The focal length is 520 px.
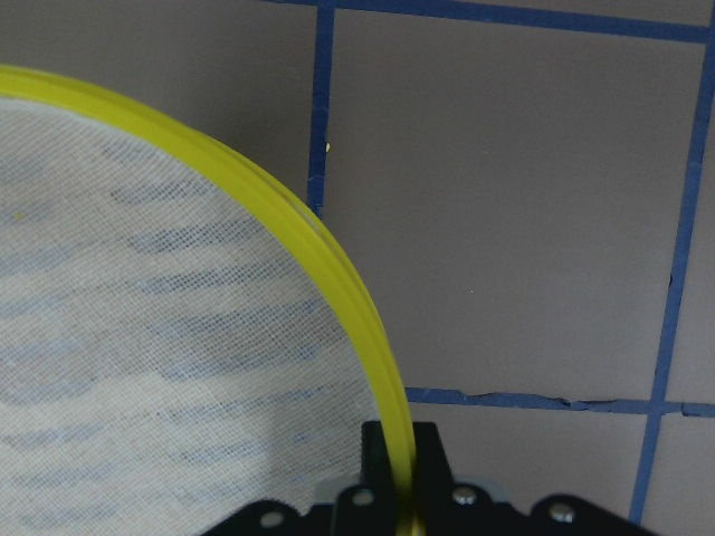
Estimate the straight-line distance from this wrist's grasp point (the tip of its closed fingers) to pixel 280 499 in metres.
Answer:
0.04

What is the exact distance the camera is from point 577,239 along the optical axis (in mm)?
328

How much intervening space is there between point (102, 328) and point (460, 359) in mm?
236

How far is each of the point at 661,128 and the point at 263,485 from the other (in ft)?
1.00

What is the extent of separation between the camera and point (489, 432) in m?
0.35

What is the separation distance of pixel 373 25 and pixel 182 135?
0.22 meters

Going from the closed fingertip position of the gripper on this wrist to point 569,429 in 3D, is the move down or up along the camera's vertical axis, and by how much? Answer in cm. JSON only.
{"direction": "down", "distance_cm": 5.1}

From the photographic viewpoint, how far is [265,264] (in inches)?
5.84

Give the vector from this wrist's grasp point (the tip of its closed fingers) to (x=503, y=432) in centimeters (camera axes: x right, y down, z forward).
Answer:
(8.4, 5.3, 18.9)

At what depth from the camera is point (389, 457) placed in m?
0.13

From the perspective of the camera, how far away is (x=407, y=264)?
32.6cm

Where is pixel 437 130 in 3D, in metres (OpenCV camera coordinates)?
(0.047, -0.083, 0.313)

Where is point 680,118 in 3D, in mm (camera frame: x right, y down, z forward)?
(197, -91, 317)

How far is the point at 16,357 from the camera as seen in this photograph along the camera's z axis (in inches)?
6.07

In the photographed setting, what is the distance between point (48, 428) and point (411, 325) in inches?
8.58

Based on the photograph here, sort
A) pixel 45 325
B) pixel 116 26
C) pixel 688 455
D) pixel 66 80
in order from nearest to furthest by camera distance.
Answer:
pixel 66 80, pixel 45 325, pixel 116 26, pixel 688 455

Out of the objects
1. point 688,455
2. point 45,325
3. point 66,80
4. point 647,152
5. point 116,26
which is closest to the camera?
point 66,80

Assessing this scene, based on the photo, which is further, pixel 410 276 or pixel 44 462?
pixel 410 276

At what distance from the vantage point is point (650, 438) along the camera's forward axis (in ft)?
1.16

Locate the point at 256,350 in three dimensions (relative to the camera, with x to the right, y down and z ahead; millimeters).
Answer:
(-31, 25, 156)

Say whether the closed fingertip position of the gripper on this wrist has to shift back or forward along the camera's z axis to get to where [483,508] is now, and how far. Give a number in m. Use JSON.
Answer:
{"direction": "back", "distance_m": 0.050}

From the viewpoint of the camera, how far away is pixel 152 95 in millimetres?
304

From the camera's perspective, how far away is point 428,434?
5.78 inches

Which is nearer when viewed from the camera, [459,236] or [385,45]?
[385,45]

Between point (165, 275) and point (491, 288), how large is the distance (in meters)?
0.23

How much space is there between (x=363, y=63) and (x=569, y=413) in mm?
262

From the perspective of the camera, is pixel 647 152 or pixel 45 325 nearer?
pixel 45 325
